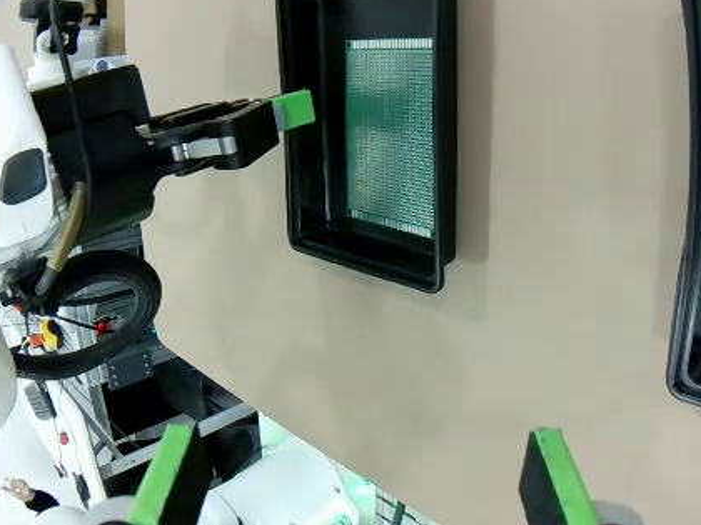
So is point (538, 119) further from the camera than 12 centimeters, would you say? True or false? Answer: true
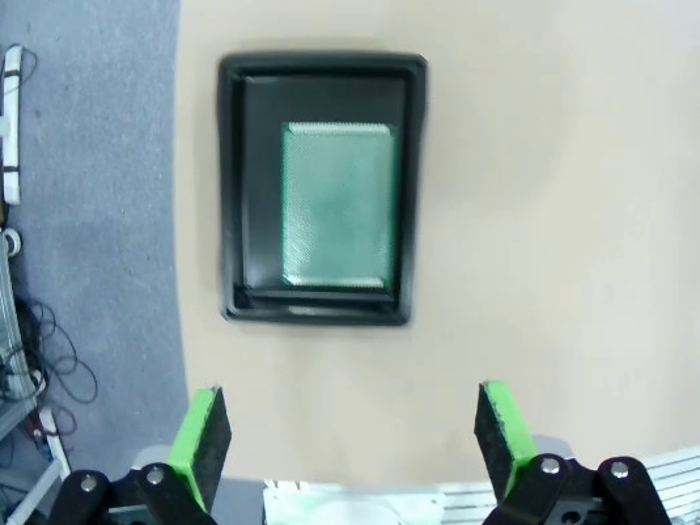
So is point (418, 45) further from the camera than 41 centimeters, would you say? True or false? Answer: false
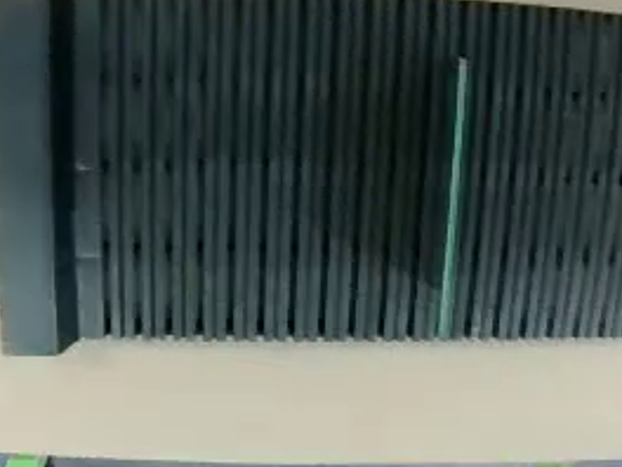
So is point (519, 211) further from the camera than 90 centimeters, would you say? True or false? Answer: false
